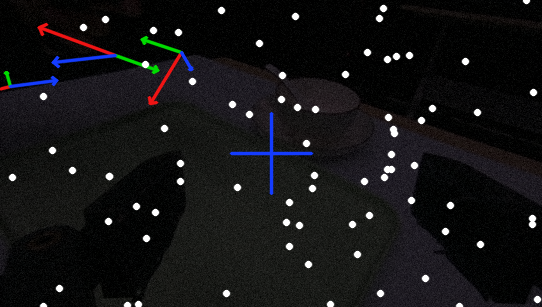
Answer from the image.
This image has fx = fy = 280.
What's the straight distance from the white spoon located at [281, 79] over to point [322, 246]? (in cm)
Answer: About 23.5 cm apart.
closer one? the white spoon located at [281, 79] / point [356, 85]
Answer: That's the white spoon located at [281, 79].
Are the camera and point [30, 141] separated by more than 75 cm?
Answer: No.
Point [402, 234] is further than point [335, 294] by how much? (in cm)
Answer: Close to 5.8 cm.
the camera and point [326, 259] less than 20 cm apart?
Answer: No.
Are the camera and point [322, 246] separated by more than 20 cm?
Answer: Yes.
